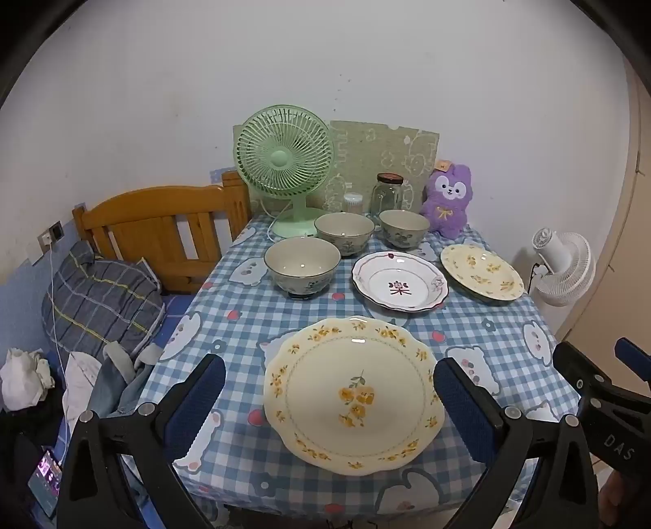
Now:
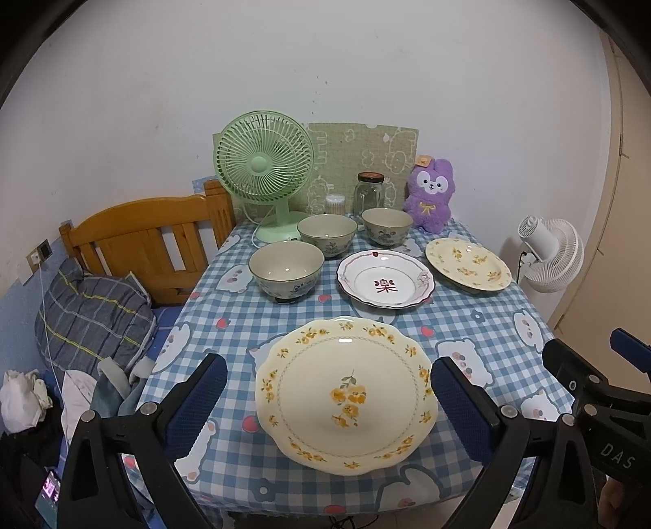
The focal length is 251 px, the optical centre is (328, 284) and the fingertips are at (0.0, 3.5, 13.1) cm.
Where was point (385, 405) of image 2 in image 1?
[392, 407]
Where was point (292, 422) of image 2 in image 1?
[299, 418]
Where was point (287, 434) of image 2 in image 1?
[293, 430]
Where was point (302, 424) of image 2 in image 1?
[308, 421]
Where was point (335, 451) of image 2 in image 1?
[339, 450]
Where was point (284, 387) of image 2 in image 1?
[293, 383]
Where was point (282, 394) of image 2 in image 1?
[290, 390]
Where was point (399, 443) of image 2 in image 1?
[404, 446]
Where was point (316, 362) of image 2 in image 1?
[327, 360]
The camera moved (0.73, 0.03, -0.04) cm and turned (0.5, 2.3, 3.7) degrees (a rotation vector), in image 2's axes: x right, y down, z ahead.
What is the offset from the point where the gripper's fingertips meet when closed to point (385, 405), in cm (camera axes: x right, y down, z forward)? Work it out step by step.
Same point in image 1: (392, 407)
Lens distortion: too large to triangulate
Estimated depth ~ 26.8 cm
Right of the camera ~ 6.7 cm
Down from the camera ~ 14.4 cm
Offset = (right, down, depth) - fingertips = (6.7, 14.4, 26.8) - (0.0, 3.5, 13.1) = (6.7, 10.9, 13.7) cm
Between the fingers? no
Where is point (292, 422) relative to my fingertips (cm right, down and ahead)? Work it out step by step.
Same point in image 1: (299, 418)
Lens distortion: too large to triangulate
Estimated depth ~ 24.9 cm
Right of the camera ~ -4.0 cm
Down from the camera ~ 15.5 cm
Offset = (right, down, depth) - fingertips = (-4.0, 15.5, 24.9) - (0.0, 3.5, 13.1) = (-4.0, 12.0, 11.8) cm
Between the fingers? no
